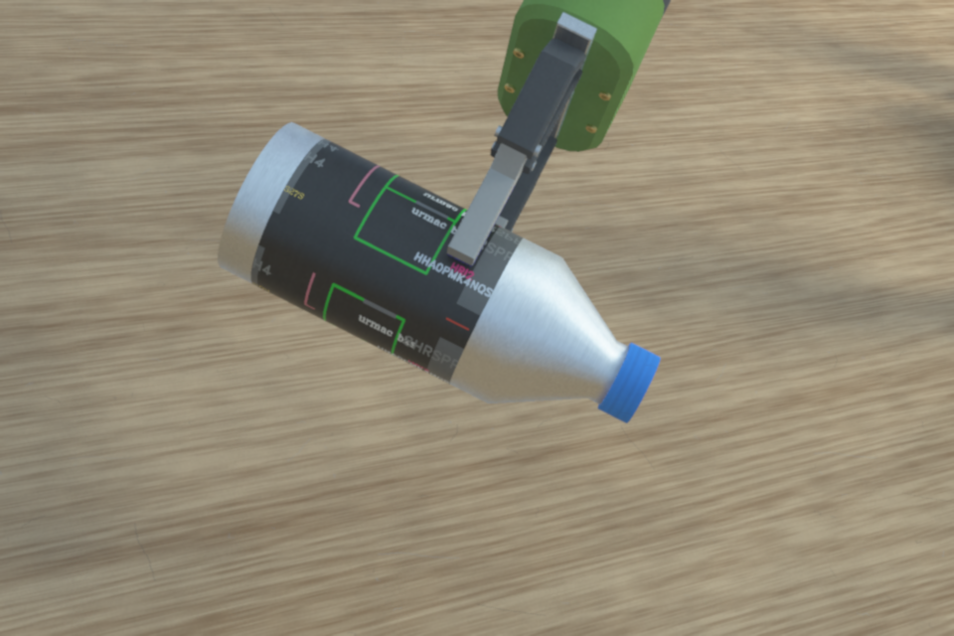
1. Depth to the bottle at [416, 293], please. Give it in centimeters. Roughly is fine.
52 centimetres
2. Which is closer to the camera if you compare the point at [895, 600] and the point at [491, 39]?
the point at [895, 600]
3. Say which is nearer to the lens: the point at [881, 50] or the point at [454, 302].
the point at [454, 302]
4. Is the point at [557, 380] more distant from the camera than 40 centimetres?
yes
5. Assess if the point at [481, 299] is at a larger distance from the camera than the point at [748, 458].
no
